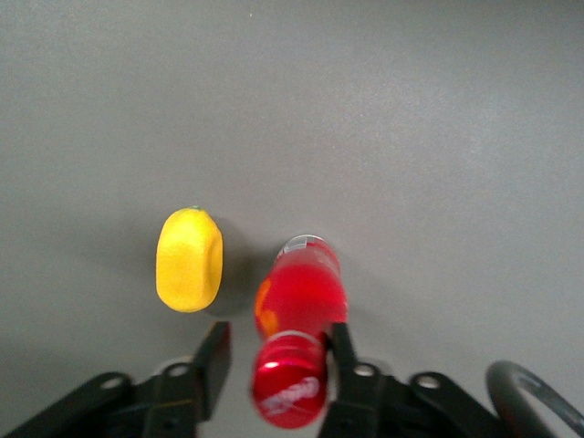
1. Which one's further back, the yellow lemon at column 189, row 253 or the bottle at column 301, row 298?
yellow lemon
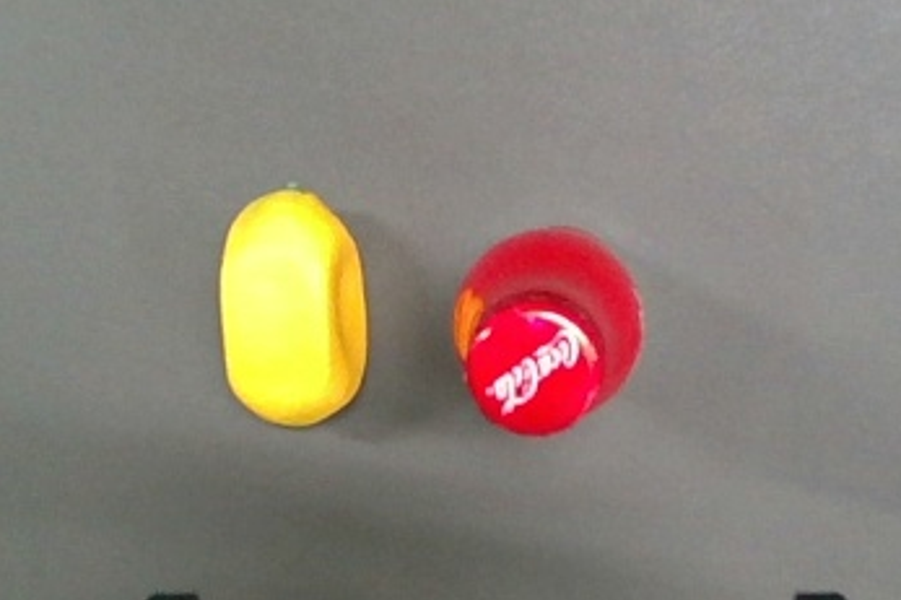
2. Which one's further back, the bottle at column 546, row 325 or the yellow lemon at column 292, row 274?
yellow lemon
